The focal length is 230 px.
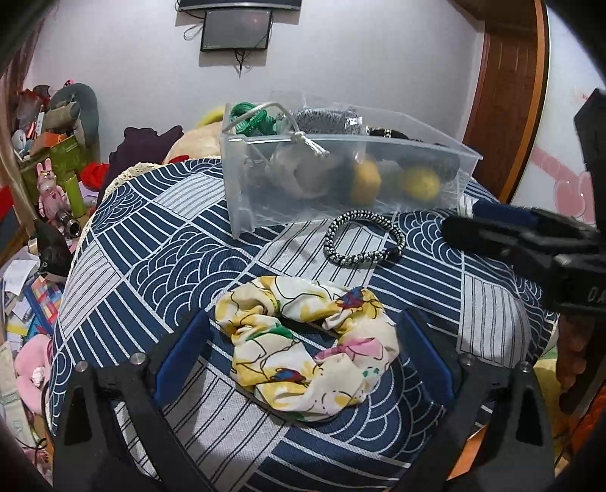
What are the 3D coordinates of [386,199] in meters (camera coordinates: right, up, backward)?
(0.073, 0.039, -0.191)

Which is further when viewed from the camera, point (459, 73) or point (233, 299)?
point (459, 73)

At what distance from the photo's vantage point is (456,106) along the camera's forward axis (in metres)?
1.543

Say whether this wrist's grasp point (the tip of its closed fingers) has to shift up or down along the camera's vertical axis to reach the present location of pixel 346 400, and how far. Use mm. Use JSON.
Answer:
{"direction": "down", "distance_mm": 28}

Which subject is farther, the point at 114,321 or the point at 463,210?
the point at 463,210

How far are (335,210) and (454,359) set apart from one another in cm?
14.2

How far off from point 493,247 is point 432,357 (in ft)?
0.188

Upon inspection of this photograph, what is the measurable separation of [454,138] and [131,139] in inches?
99.00

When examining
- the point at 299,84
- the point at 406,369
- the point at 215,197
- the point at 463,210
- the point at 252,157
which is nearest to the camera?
the point at 406,369

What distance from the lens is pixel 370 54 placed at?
1163 mm

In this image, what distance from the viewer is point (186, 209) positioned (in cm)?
19.2

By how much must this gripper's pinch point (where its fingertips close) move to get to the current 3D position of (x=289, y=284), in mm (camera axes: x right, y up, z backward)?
(-7, 14, 8)

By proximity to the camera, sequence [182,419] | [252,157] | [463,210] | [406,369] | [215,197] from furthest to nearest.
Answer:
[463,210] → [215,197] → [252,157] → [406,369] → [182,419]

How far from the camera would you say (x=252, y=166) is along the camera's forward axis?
0.136 meters

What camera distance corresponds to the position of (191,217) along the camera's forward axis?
0.185 metres

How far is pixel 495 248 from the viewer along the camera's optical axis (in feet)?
0.261

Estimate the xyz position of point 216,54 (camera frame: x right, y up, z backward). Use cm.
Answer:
(-51.6, 113.3, -96.8)

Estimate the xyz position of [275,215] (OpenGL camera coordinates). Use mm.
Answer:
(-21, 22, -171)

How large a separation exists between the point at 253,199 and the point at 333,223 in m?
0.063

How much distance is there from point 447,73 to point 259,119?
2.213 metres

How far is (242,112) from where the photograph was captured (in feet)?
0.561

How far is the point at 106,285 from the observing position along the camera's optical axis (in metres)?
0.125

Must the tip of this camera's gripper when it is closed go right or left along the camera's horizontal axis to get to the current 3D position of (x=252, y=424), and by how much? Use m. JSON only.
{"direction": "left", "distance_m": 0.023}

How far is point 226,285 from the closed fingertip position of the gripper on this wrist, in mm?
50

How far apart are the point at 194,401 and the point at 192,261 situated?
94 mm

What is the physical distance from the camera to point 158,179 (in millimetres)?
235

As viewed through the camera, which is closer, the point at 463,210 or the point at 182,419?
the point at 182,419
